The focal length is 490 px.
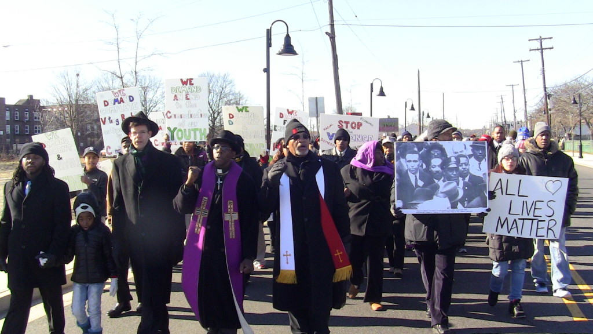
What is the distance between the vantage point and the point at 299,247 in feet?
13.9

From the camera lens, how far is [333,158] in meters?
7.62

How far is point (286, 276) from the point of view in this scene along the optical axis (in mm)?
4211

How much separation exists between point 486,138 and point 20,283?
9280 millimetres

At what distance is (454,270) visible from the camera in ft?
24.1

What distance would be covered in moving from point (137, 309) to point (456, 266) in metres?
4.65

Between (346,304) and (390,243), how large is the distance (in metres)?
1.81

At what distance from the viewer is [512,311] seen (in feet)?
17.3

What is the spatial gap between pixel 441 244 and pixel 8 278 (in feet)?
13.1

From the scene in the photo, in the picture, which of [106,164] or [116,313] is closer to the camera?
[116,313]

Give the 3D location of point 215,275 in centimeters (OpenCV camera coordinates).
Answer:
(-70, 94, 423)

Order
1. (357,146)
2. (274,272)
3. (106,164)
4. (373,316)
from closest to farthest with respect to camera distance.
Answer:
(274,272) < (373,316) < (106,164) < (357,146)

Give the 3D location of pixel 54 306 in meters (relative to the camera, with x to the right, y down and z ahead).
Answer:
(-2.21, 1.27, 4.46)

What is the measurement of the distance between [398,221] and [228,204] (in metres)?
3.61

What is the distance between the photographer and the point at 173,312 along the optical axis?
5.57 meters

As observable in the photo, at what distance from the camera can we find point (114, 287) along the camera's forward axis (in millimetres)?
5422

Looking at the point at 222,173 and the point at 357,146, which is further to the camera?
the point at 357,146

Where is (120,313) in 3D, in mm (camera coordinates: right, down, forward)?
(-1972, 1647, 5480)

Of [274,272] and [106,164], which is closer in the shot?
[274,272]

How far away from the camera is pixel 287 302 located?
4227 millimetres

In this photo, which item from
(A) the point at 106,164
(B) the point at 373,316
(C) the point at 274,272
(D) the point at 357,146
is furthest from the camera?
(D) the point at 357,146

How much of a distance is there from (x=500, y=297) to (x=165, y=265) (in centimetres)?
404

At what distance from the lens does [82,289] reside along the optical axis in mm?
4562
